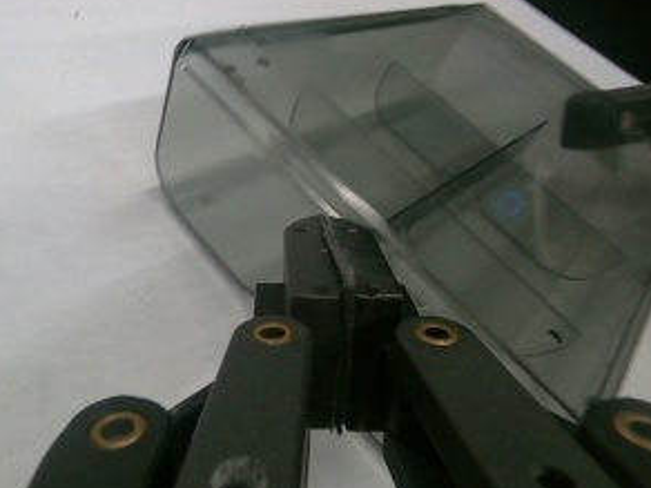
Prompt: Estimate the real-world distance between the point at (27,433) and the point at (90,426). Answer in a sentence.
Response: Measured in 3D, the distance from the point at (27,433) to the point at (90,426) is 5.3 centimetres.

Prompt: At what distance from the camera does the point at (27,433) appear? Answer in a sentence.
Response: The point at (27,433) appears at a camera distance of 9.2 centimetres.

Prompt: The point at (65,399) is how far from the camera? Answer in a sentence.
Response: The point at (65,399) sits 9.9 centimetres from the camera.

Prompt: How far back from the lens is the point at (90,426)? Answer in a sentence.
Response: In camera coordinates, the point at (90,426) has a depth of 5.4 centimetres.

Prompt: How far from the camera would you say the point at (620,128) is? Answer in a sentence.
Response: The scene depth at the point at (620,128) is 22.6 centimetres.

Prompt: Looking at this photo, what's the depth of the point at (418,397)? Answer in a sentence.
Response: The distance between the lens and the point at (418,397) is 6.6 centimetres.

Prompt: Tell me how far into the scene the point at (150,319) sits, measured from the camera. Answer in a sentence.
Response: The estimated depth of the point at (150,319) from the camera is 12.0 centimetres.

